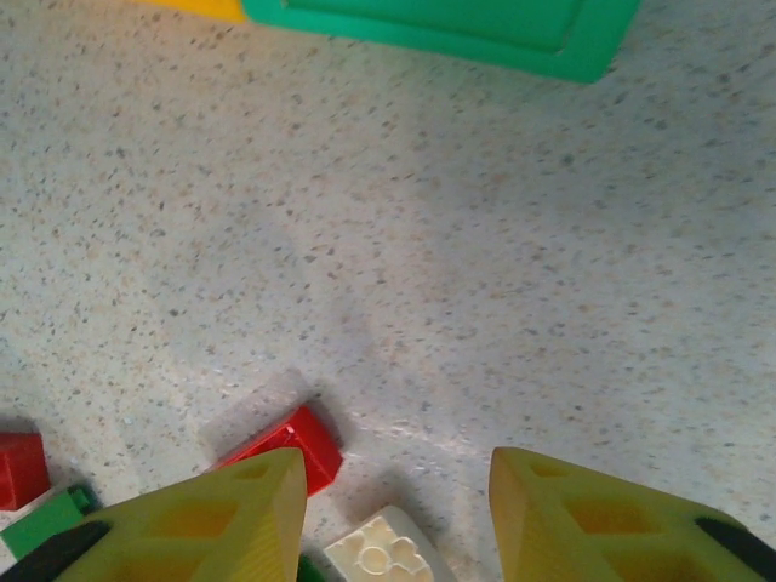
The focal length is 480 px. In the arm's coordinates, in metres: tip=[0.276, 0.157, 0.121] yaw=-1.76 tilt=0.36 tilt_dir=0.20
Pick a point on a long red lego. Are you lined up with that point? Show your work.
Long red lego: at (26, 481)
Going straight down, the gripper lands at: (432, 343)
Offset right in the image ≈ -0.203 m
Offset up in the image ≈ -0.074 m
Image right, in the arm's axes = (cos(yaw), sin(yaw)) = (cos(-1.76), sin(-1.76)) = (-0.188, -0.982)
Image up, in the arm's axes = (-sin(yaw), cos(yaw)) = (0.982, -0.188)
Move = offset right * image right + offset up * image up = -0.203 * (-0.188, -0.982) + (-0.074) * (0.982, -0.188) = (-0.035, 0.213) m
Target = tip + move = (0.276, 0.157) + (-0.035, 0.213) = (0.241, 0.370) m
Length of the move = sqrt((-0.035)^2 + 0.213^2) = 0.216 m
Lined up (within 0.02 m)? 0.216 >= 0.02, so no
